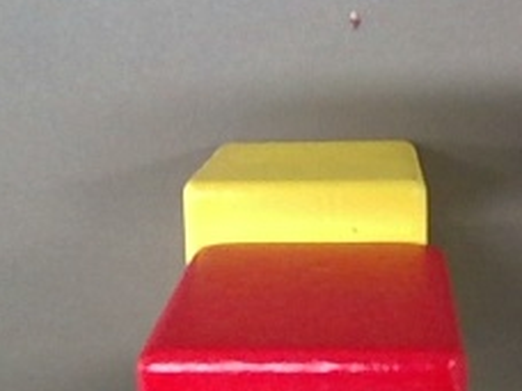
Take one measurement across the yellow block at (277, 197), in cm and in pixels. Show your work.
Real size ≈ 4.8 cm
Edge pixels: (185, 204), (427, 187)
Size in pixels = sqrt((427 - 185)^2 + (204 - 187)^2) = 243 px
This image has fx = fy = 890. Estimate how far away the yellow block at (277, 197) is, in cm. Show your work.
Distance from the camera = focal length * real size / size in pixels = 890 * 4.8 / 243 = 17.6 cm
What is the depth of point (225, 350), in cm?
13.5
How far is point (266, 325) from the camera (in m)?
0.141
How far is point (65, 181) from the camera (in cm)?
22.6
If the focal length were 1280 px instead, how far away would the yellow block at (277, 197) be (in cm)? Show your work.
Distance from the camera = focal length * real size / size in pixels = 1280 * 4.8 / 243 = 25.3 cm
